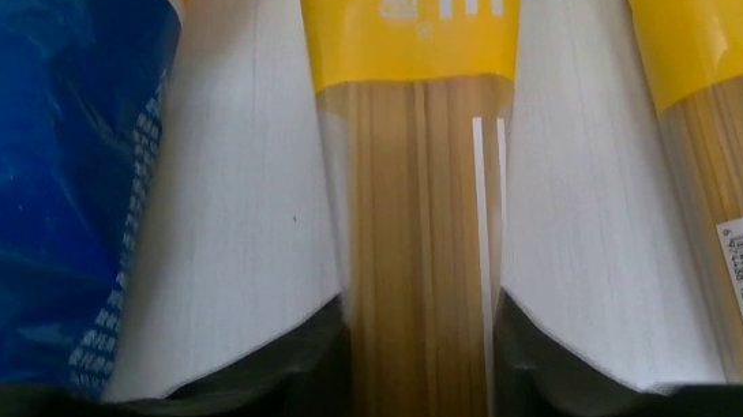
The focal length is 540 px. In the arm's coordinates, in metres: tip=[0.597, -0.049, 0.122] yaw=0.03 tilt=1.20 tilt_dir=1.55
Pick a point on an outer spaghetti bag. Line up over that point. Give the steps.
Outer spaghetti bag: at (721, 97)
Spot straight below the gripper: (426, 284)
Error right in the picture ~ 0.097 m
Error up in the picture ~ 0.065 m
Picture right, in the arm's axes = (cos(yaw), sin(yaw)) = (cos(0.03), sin(0.03)) = (1.000, 0.030)
Picture up, in the arm's axes = (-sin(yaw), cos(yaw)) = (-0.030, 1.000)
Move = error right * picture right + error up * picture up = 0.097 * (1.000, 0.030) + 0.065 * (-0.030, 1.000) = (0.095, 0.068) m
Target = tip + move = (0.597, -0.049) + (0.095, 0.068) = (0.692, 0.019) m
Distance to move = sqrt(0.095**2 + 0.068**2) = 0.117 m
Lined up already (within 0.02 m)? 0.117 >= 0.02, so no
